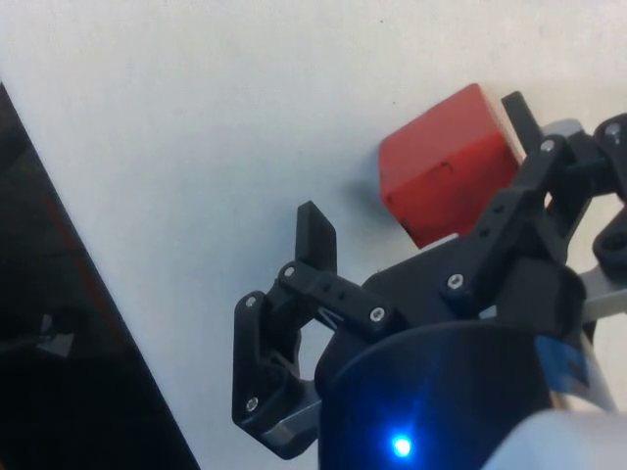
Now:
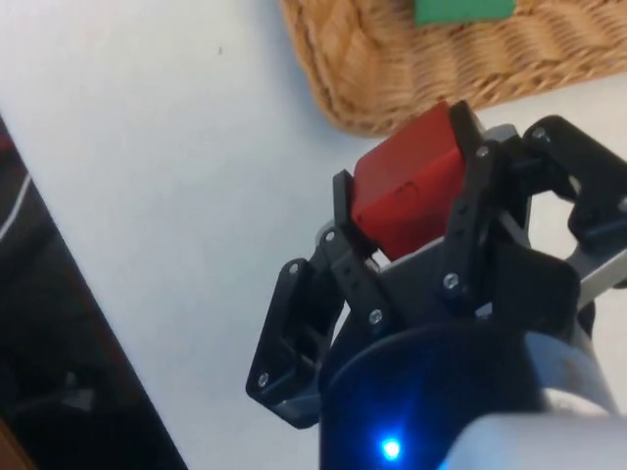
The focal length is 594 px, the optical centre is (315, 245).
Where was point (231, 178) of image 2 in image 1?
[322, 29]
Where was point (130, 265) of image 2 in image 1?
[134, 182]
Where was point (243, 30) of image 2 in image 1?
out of view
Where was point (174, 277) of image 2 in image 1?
[206, 205]
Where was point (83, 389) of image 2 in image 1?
[62, 334]
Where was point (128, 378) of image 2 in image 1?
[113, 324]
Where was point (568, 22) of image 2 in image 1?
out of view
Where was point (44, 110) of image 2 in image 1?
out of view
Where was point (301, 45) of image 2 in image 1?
out of view
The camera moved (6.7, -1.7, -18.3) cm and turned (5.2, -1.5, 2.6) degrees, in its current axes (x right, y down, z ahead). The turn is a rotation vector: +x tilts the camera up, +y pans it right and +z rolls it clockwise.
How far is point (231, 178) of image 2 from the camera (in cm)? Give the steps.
Match in image 1: (322, 29)
Lens distortion: small
With the camera's turn undone = (322, 29) rotated by (-5.2, 1.5, -2.6) degrees = (329, 88)
Shift in x = 329 - 231 = 98 px
Pixels from centre = 329 - 315 = 14 px
Depth = (focal length · move right - pixels from centre · move ahead) / shift = (594 · 6.7 - 14 · (-18.3)) / 98 = (3979.8 - (-256.2)) / 98 = 4236 / 98 = 43.2 cm
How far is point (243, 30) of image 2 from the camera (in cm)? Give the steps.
Match in image 1: out of view, so can't triangulate
Estimated depth ≈ 37.9 cm
